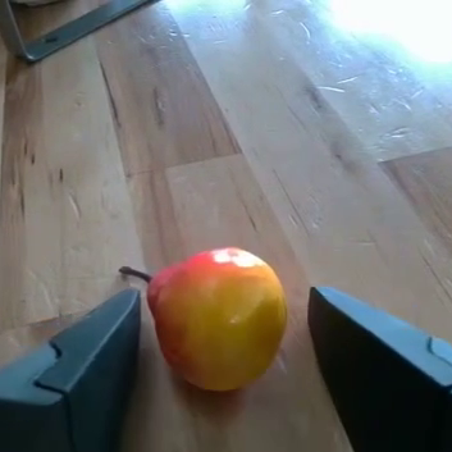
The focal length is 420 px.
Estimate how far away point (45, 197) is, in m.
0.143
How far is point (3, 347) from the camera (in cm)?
10.9
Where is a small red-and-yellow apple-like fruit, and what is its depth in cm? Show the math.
Position in the image: (220, 318)
Edge pixels: (190, 257), (254, 381)
Span in the image = sqrt((254 - 190)**2 + (381 - 257)**2) = 140 px
Physical span ~ 3.1 cm
Distance = focal length * physical span / span in the image = 420 * 3.1 / 140 = 9.3 cm
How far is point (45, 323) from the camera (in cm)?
11.3
